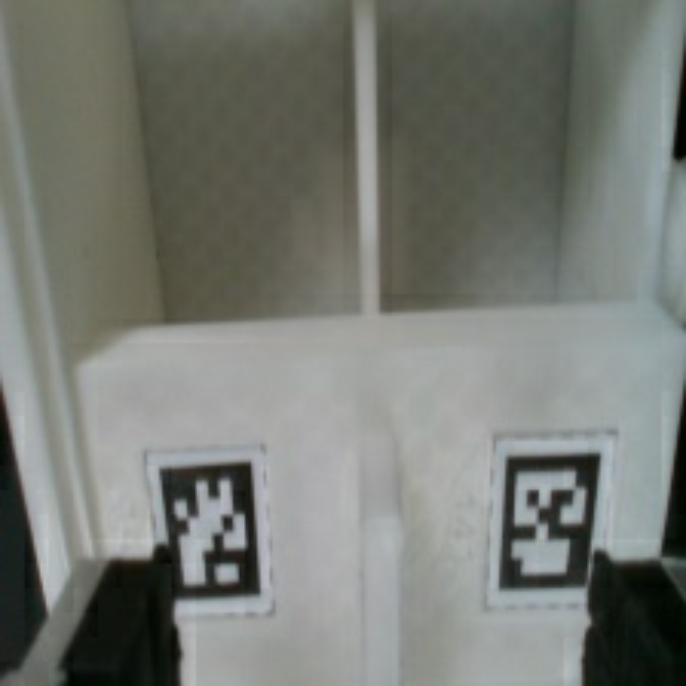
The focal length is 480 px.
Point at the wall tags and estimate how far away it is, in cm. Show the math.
Position in the image: (206, 522)
Endpoints: (157, 535), (267, 529)
Apparent size = √((267 − 157)² + (535 − 529)²) = 110 px
Real size ≈ 2.3 cm
Distance from the camera = focal length × real size ÷ apparent size = 480 × 2.3 ÷ 110 = 10.0 cm
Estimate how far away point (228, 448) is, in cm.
9.9
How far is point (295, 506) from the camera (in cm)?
10.2
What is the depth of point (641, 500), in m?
0.102
